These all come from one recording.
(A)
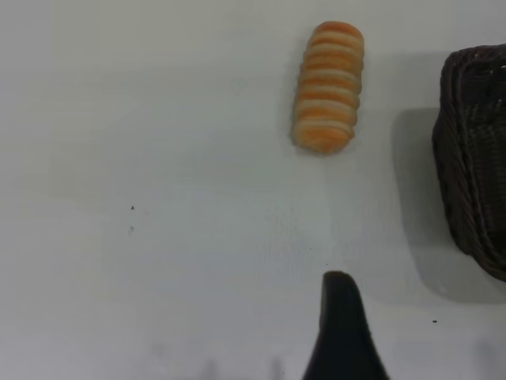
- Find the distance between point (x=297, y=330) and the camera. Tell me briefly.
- Maybe 17 inches.
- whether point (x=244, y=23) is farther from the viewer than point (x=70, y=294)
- Yes
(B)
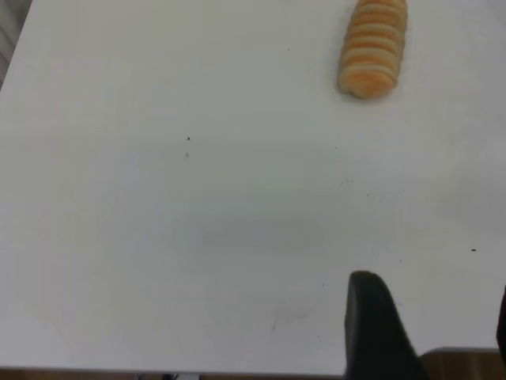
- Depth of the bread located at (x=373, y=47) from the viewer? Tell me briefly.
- Around 20 inches.
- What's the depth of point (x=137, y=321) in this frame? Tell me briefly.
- Approximately 17 inches.
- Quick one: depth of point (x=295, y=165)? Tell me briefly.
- About 19 inches.
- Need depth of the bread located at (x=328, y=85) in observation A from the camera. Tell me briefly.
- Its depth is about 19 inches.
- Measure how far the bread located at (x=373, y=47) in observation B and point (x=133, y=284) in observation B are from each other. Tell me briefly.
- I get 13 inches.
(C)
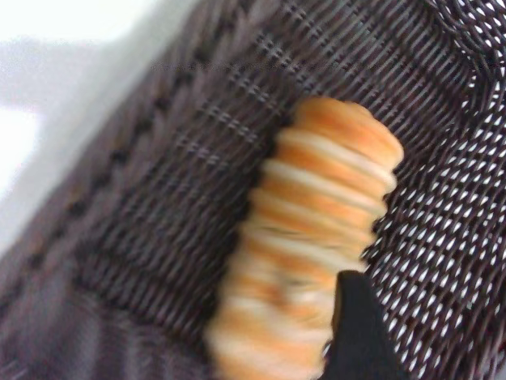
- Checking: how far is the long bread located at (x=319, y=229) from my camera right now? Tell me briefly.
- The long bread located at (x=319, y=229) sits about 9 inches away.
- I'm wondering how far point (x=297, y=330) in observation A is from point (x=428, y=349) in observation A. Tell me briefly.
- About 5 inches, straight-line.
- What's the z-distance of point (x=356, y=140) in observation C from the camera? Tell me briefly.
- Close to 10 inches.
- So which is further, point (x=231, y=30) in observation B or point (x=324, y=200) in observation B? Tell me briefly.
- My answer is point (x=231, y=30) in observation B.
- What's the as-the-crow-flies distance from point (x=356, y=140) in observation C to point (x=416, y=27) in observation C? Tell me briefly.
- Roughly 4 inches in a straight line.
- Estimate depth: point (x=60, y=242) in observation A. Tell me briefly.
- I'd estimate 18 inches.
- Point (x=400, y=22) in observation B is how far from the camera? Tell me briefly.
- Roughly 21 inches from the viewpoint.
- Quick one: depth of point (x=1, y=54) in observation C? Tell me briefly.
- The camera is 9 inches from point (x=1, y=54) in observation C.
